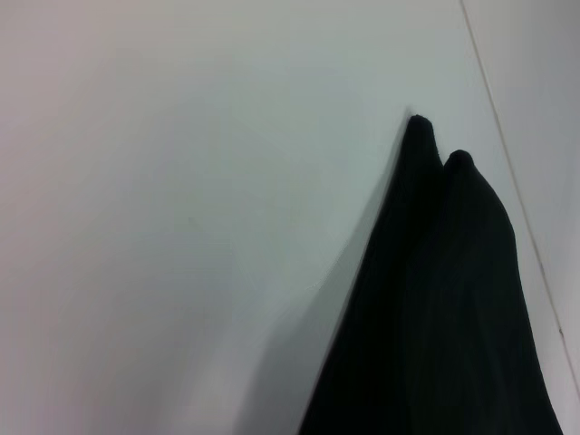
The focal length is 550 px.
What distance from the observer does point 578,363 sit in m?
0.643

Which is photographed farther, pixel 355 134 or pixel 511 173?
pixel 511 173

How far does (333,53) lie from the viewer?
0.237 metres

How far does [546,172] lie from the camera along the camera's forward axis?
1.770 feet

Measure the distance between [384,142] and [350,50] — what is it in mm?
50

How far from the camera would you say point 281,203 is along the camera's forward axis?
0.209 meters

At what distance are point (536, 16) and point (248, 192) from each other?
0.450 meters

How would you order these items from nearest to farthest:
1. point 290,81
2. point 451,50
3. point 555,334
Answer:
point 290,81 → point 451,50 → point 555,334

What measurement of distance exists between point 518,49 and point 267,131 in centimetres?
34.7

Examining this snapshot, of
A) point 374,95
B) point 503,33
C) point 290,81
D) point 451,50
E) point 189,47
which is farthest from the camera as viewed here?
point 503,33

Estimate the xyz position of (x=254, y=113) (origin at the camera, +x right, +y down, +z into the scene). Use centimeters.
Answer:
(-1.1, -3.8, 19.7)

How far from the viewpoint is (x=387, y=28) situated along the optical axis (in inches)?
10.85

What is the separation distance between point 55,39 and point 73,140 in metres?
0.025

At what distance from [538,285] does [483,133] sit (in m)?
0.187

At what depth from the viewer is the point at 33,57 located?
0.136 metres

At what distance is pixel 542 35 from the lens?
542 mm

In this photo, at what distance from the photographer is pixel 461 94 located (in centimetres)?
35.2

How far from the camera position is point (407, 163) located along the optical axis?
0.287 metres

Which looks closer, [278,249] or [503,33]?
[278,249]

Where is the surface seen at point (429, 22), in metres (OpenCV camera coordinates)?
(0.082, -0.112, 0.314)

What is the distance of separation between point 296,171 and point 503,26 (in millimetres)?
294

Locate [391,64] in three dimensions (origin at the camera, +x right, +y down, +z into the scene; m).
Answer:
(0.054, -0.078, 0.278)

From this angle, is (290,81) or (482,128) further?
(482,128)
